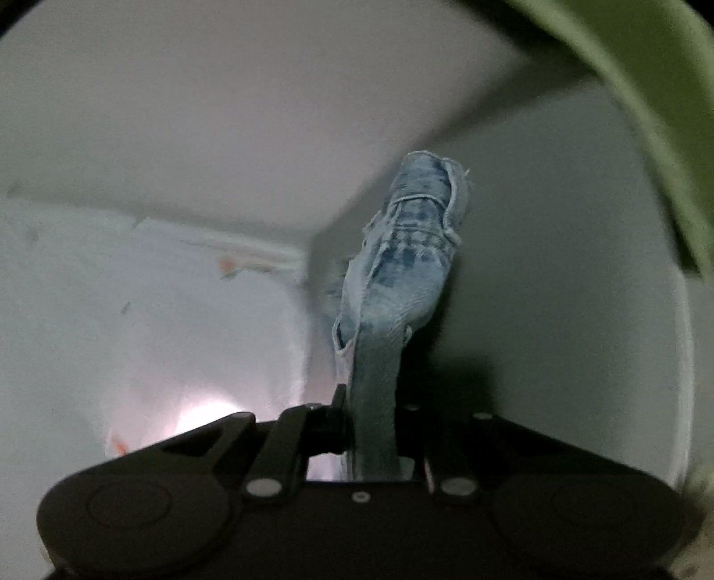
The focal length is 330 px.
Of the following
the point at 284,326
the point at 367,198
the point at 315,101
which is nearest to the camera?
the point at 315,101

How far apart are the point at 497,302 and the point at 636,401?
16.5 centimetres

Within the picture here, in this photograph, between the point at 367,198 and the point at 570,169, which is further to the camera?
the point at 367,198

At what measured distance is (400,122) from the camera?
0.427m

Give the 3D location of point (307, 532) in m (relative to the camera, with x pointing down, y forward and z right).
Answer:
(0.036, 0.045, -0.009)

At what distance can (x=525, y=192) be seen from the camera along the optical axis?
282mm

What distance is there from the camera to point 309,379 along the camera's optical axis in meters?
0.695

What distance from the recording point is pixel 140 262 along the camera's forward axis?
2.031 feet

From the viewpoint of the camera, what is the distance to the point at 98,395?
541 millimetres

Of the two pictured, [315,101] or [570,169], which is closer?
[570,169]

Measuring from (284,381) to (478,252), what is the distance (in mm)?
551

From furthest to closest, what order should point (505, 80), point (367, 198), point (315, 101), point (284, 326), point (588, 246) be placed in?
1. point (284, 326)
2. point (367, 198)
3. point (315, 101)
4. point (505, 80)
5. point (588, 246)

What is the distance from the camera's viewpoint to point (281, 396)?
72.8 centimetres

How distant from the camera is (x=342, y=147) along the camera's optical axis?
0.483 meters

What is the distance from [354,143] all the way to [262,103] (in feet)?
0.522

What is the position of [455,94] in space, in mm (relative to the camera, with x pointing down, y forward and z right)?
(-286, 360, 122)

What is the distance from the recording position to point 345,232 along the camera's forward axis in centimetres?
62.7

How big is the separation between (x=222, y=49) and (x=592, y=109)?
0.415 meters

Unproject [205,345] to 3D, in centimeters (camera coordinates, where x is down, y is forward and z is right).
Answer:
(7.8, 66.6, -34.6)

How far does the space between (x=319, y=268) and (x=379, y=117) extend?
1.230ft

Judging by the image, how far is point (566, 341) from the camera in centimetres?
22.5

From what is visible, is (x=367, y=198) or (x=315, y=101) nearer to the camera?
(x=315, y=101)

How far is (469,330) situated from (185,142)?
1.703 ft
